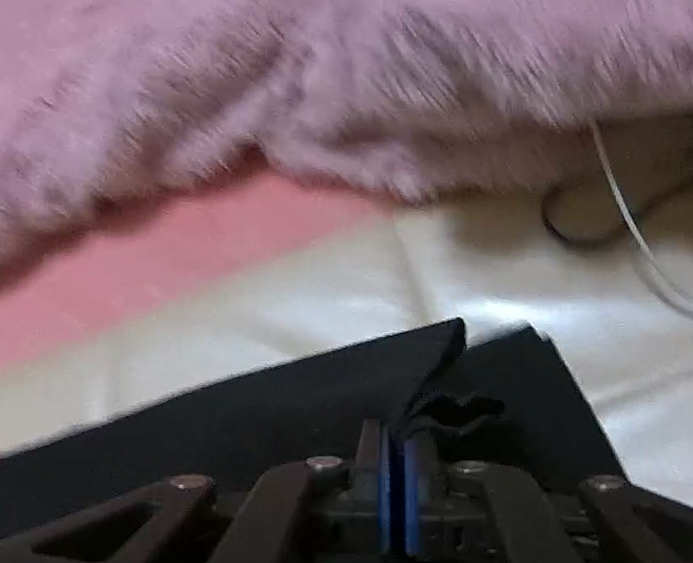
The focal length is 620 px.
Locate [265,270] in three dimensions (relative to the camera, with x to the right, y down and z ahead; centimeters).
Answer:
(-4.9, -0.7, 37.9)

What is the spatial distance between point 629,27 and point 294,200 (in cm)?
24.3

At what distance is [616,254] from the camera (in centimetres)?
30.1

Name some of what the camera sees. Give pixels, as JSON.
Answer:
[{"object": "black pants", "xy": [238, 428]}]

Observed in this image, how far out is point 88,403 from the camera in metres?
0.363

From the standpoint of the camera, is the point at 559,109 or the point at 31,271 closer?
the point at 559,109

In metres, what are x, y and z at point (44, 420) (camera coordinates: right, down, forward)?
(-0.198, 0.089, 0.368)

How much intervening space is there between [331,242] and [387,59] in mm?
146

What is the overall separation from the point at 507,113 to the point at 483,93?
13 millimetres

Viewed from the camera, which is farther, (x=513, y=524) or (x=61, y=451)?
(x=61, y=451)

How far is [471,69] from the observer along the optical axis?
0.789 feet

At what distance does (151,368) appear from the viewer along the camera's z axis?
362 mm

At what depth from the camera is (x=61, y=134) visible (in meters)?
0.409

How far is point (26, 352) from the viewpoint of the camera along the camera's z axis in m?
0.417

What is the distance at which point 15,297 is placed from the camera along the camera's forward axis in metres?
0.445

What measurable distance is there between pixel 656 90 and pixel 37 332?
42.2cm

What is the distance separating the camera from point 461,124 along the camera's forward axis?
0.906 feet

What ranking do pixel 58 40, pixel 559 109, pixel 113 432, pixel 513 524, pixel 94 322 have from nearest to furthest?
pixel 513 524, pixel 559 109, pixel 113 432, pixel 94 322, pixel 58 40
